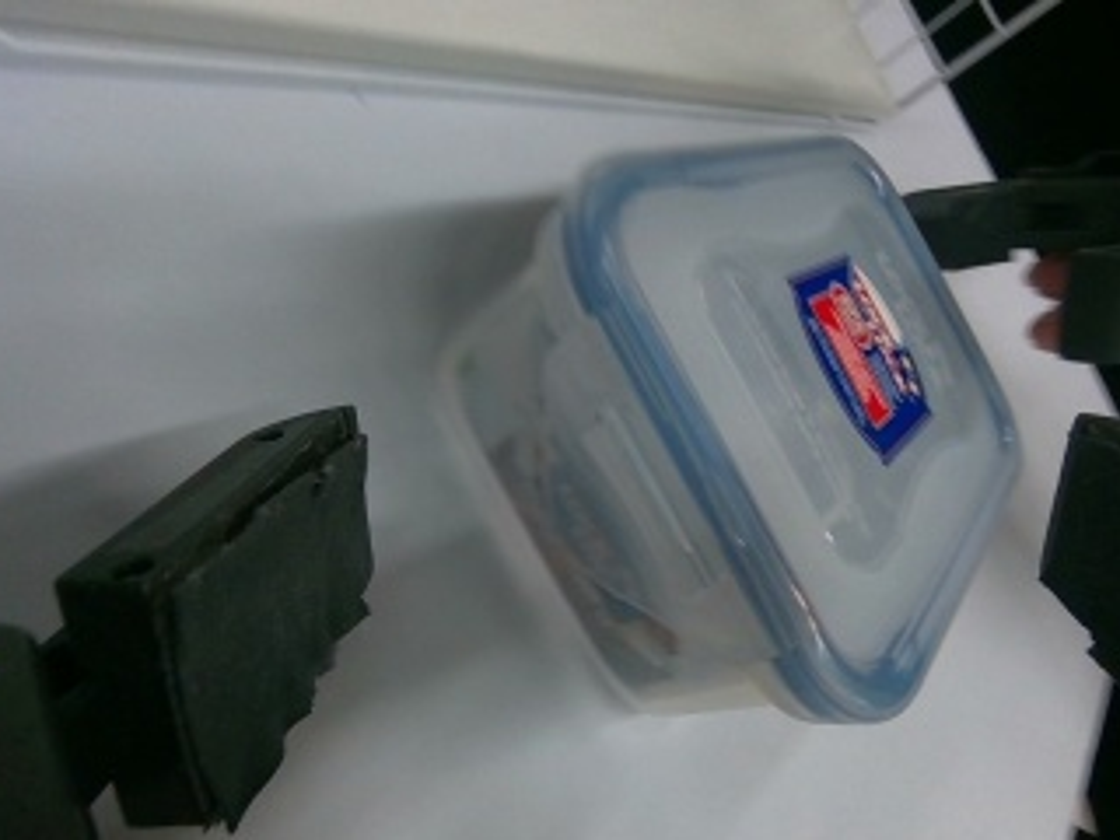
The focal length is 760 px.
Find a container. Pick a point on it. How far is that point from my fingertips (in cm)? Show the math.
Where the fingertips would meet: at (701, 470), depth ≈ 11.4 cm
Container: at (754, 421), depth ≈ 11.3 cm
Ahead = object depth − fingertip depth = 11.3 − 11.4 = -0.1 cm
Right of the fingertips ≈ 0.8 cm
Down from the fingertips ≈ -0.7 cm
Distance = √(ahead² + right² + down²) = √((-0.1)² + 0.8² + (-0.7)²) = 1.1 cm
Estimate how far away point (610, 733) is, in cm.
13.7
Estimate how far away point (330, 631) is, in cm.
8.9
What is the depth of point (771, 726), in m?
0.166
